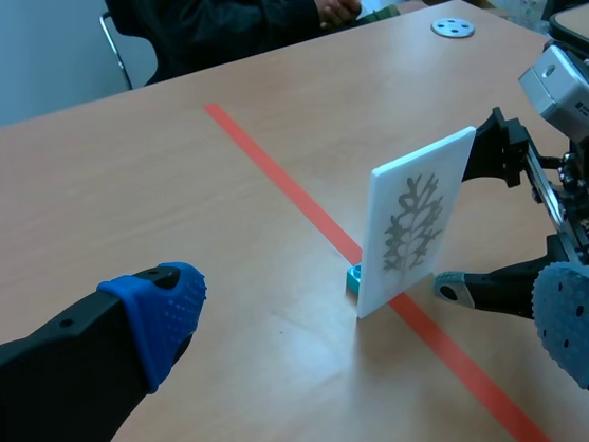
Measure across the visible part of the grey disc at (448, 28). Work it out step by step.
Actual span ~ 7.3 cm
Edges: (431, 28), (474, 28)
Apparent span = 474 - 431 = 43 px
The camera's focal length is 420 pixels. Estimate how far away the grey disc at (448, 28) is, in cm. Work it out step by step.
Depth = focal length * actual span / apparent span = 420 * 7.3 / 43 = 71.3 cm
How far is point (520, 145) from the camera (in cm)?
27.9
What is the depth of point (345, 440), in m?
0.285
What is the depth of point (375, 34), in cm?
66.3
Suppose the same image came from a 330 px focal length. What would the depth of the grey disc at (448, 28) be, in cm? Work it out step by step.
Depth = focal length * actual span / apparent span = 330 * 7.3 / 43 = 56.0 cm
